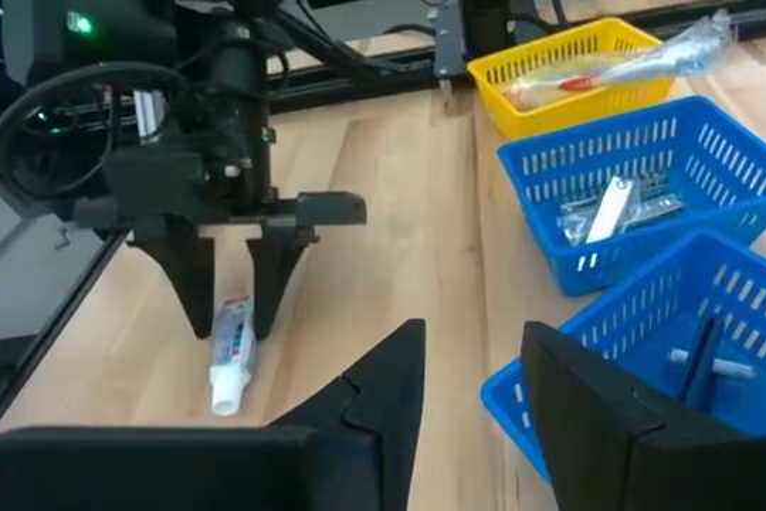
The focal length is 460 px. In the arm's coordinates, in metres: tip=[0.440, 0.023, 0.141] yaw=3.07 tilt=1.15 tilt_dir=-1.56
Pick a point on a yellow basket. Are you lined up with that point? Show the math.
Yellow basket: pixel (607, 36)
Where the gripper would land, going straight down: below the image
Offset right in the image: about 0.135 m
Offset up in the image: about 0.391 m
Image right, in the arm's axes = (cos(yaw), sin(yaw)) = (cos(3.07), sin(3.07)) = (-0.997, 0.072)
Image up, in the arm's axes = (-sin(yaw), cos(yaw)) = (-0.072, -0.997)
Move = offset right * image right + offset up * image up = 0.135 * (-0.997, 0.072) + 0.391 * (-0.072, -0.997) = (-0.163, -0.380) m
Target = tip + move = (0.440, 0.023) + (-0.163, -0.380) = (0.277, -0.357) m
Distance to move = sqrt((-0.163)^2 + (-0.380)^2) = 0.413 m
Lined up (within 0.02 m)? 0.413 >= 0.02, so no
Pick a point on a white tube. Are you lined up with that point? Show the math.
White tube: pixel (233, 331)
Where the gripper would land, going straight down: below the image
Offset right in the image: about -0.174 m
Offset up in the image: about 0.115 m
Image right, in the arm's axes = (cos(yaw), sin(yaw)) = (cos(3.07), sin(3.07)) = (-0.997, 0.072)
Image up, in the arm's axes = (-sin(yaw), cos(yaw)) = (-0.072, -0.997)
Move = offset right * image right + offset up * image up = -0.174 * (-0.997, 0.072) + 0.115 * (-0.072, -0.997) = (0.165, -0.127) m
Target = tip + move = (0.440, 0.023) + (0.165, -0.127) = (0.605, -0.104) m
Distance to move = sqrt(0.165^2 + (-0.127)^2) = 0.208 m
Lined up (within 0.02 m)? 0.208 >= 0.02, so no
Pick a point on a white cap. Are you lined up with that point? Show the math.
White cap: pixel (230, 378)
Where the gripper would land, going straight down: below the image
Offset right in the image: about -0.162 m
Offset up in the image: about 0.079 m
Image right, in the arm's axes = (cos(yaw), sin(yaw)) = (cos(3.07), sin(3.07)) = (-0.997, 0.072)
Image up, in the arm's axes = (-sin(yaw), cos(yaw)) = (-0.072, -0.997)
Move = offset right * image right + offset up * image up = -0.162 * (-0.997, 0.072) + 0.079 * (-0.072, -0.997) = (0.156, -0.090) m
Target = tip + move = (0.440, 0.023) + (0.156, -0.090) = (0.596, -0.067) m
Distance to move = sqrt(0.156^2 + (-0.090)^2) = 0.180 m
Lined up (within 0.02 m)? 0.180 >= 0.02, so no
